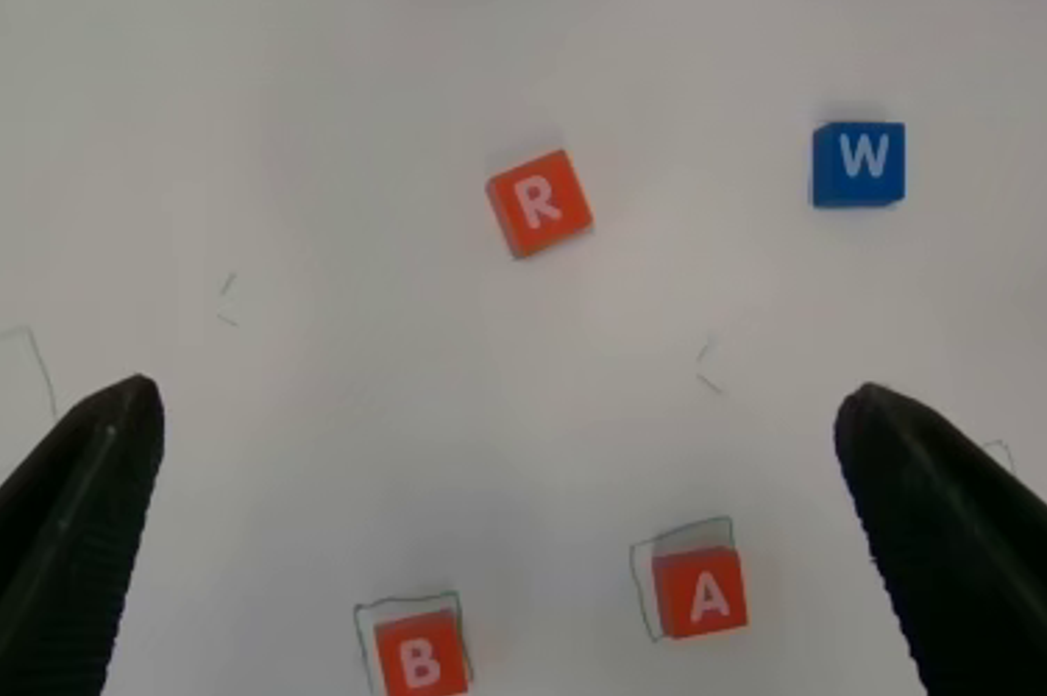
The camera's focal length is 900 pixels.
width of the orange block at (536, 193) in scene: 3cm
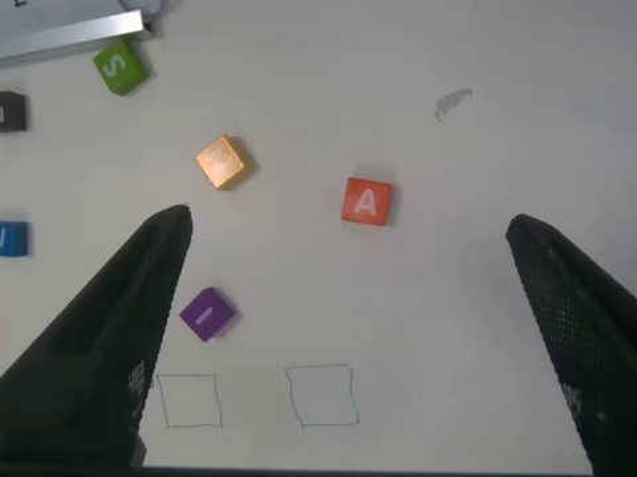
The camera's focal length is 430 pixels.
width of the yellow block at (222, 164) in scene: 3cm
